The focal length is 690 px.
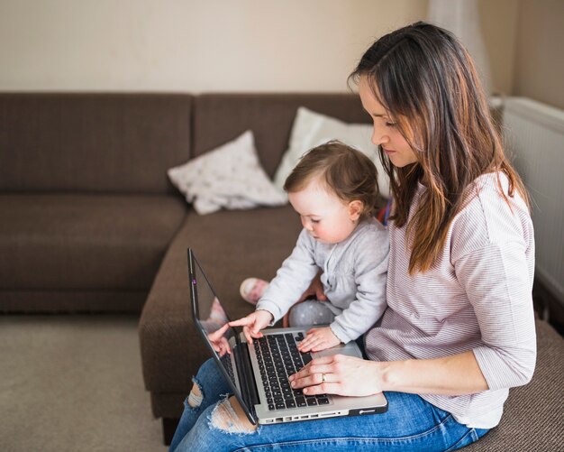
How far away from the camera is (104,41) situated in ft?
11.1

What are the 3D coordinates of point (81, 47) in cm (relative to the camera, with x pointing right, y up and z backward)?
(-99, 88, -341)

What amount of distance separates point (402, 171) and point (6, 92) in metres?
2.53

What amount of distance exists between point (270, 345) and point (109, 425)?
87 cm

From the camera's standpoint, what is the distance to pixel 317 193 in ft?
5.04

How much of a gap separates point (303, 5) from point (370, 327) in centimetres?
222

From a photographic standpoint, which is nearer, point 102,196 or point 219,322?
point 219,322

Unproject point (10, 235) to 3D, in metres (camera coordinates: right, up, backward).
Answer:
(-1.04, -0.03, -2.64)

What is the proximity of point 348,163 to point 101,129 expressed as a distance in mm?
1883

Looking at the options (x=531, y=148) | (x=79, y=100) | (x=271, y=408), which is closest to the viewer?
(x=271, y=408)

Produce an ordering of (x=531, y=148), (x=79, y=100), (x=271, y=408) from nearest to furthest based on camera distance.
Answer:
1. (x=271, y=408)
2. (x=531, y=148)
3. (x=79, y=100)

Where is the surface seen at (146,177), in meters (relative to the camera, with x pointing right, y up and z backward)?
(-0.62, 0.22, -3.15)

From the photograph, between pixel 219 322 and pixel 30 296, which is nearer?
pixel 219 322

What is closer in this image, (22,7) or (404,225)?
(404,225)

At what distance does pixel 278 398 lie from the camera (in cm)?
130

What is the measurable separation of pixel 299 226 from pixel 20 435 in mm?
1247

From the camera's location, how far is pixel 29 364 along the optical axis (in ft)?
8.12

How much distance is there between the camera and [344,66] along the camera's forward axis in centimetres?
341

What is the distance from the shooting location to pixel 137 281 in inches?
106

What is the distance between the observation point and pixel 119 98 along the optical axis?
126 inches

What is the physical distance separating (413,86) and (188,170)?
78.9 inches

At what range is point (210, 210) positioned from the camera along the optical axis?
293 centimetres

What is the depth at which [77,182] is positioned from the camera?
3.15m
